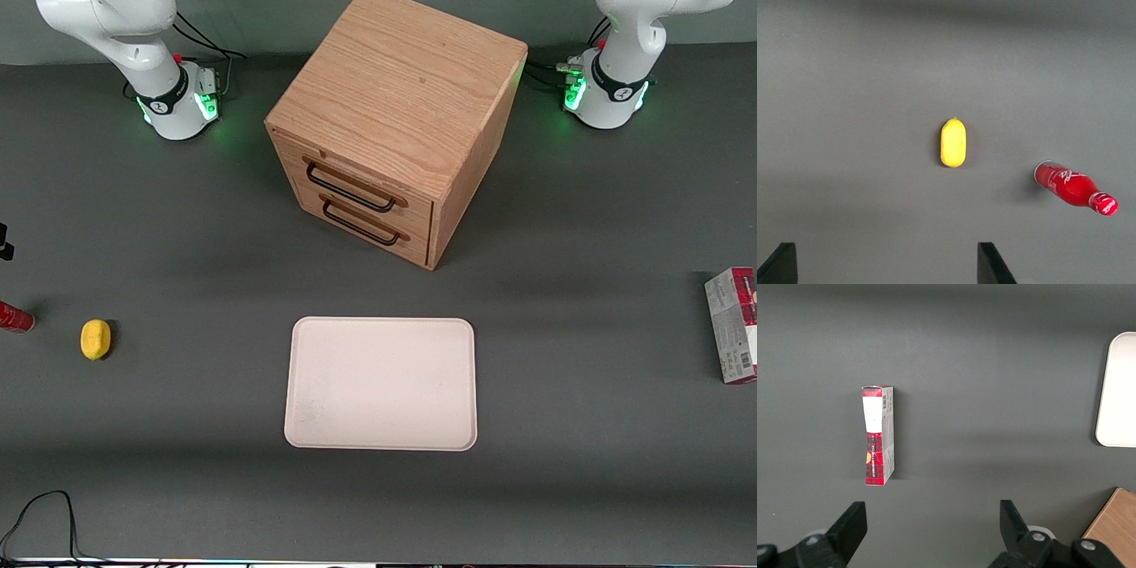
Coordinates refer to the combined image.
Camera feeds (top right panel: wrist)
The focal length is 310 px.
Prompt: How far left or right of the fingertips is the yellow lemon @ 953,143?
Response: I'd say 10 cm right.

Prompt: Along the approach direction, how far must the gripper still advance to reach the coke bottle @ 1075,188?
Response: Roughly 30 cm ahead of the tips.

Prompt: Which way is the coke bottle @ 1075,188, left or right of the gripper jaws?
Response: For the coke bottle @ 1075,188, it's right.

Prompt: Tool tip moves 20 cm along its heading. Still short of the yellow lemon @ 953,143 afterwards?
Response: yep

